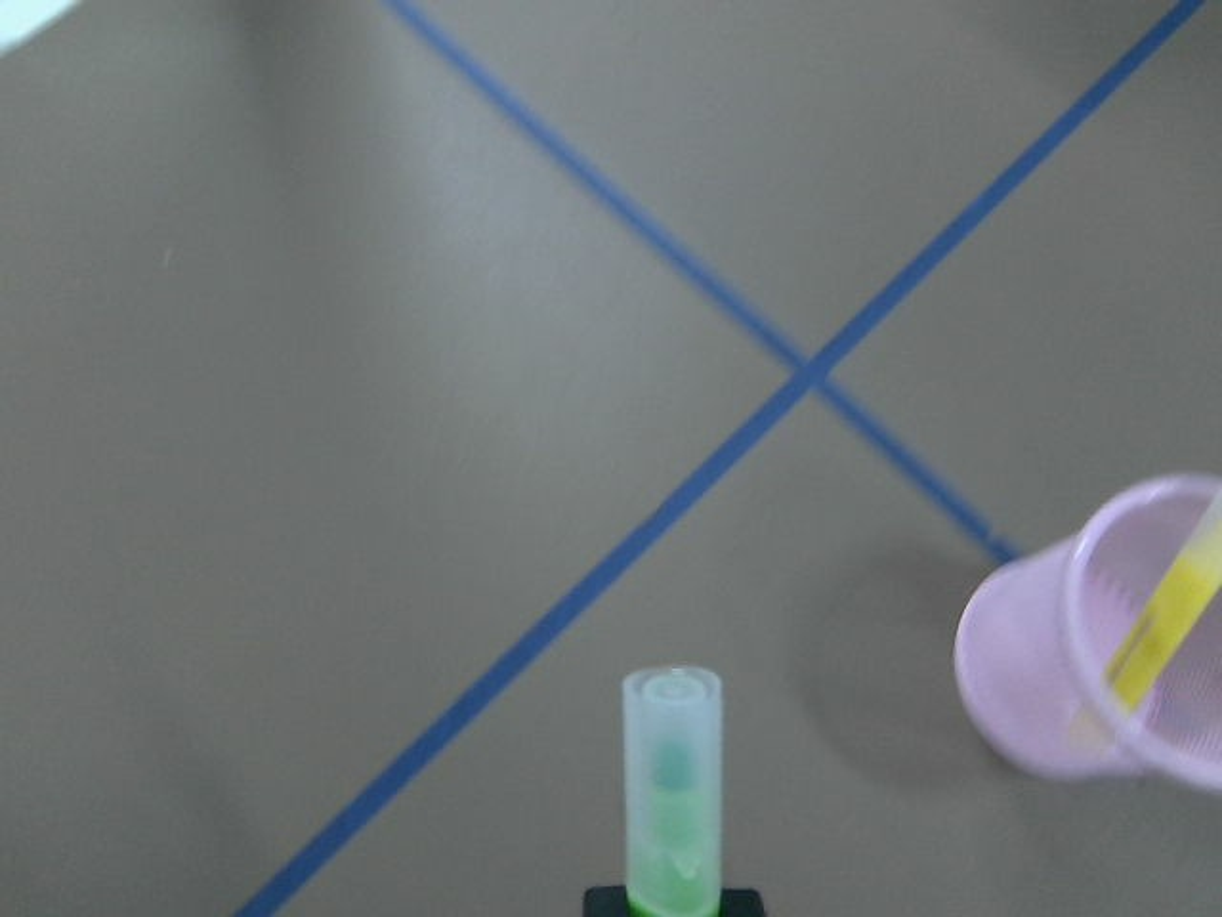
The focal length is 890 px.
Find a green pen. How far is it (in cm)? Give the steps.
Pixel: (673, 705)
Endpoints: (625, 791), (720, 791)
Apparent span = 720 - 625 = 95 px
True span: about 1.6 cm
Distance from the camera = focal length * true span / apparent span = 890 * 1.6 / 95 = 15.0 cm
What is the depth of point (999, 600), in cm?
34.4
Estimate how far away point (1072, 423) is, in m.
0.399
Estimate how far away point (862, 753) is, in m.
0.351
